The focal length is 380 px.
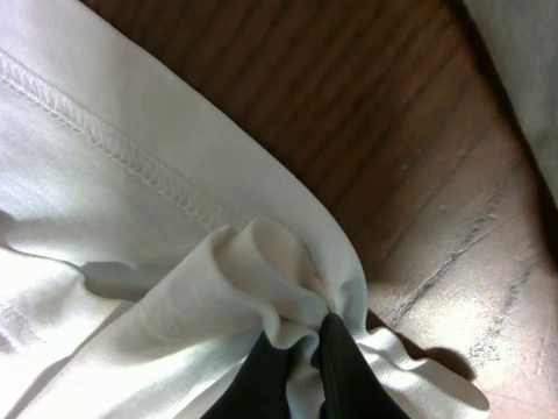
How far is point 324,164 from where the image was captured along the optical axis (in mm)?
84

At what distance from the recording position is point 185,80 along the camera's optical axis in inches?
3.27

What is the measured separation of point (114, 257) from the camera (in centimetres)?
9.4

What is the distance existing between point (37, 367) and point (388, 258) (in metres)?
0.10

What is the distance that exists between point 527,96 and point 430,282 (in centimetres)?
4.6

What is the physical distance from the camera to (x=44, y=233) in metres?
0.09

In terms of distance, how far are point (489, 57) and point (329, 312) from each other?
66 mm

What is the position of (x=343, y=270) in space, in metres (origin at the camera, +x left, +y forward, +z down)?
(-0.015, 0.087, 0.014)

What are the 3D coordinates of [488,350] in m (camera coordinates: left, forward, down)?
(-0.053, 0.092, 0.036)

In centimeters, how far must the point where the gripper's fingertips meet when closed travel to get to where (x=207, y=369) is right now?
2.4

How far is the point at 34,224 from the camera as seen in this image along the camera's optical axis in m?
0.09

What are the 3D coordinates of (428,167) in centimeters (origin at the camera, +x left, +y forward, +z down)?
(-3.3, 8.0, -0.9)

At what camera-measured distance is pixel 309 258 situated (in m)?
0.09

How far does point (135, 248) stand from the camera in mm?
93

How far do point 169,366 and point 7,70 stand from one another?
0.08 metres

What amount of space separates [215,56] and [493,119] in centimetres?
6.0

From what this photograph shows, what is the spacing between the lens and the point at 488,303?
8.8 centimetres

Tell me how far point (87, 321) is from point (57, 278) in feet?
0.04

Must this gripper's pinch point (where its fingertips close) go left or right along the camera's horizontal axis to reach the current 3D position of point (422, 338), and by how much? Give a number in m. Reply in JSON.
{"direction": "right", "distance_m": 0.030}

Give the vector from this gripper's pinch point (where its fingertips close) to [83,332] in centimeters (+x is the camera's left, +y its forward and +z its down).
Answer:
(5.7, 0.6, -0.3)

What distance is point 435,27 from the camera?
0.07 meters
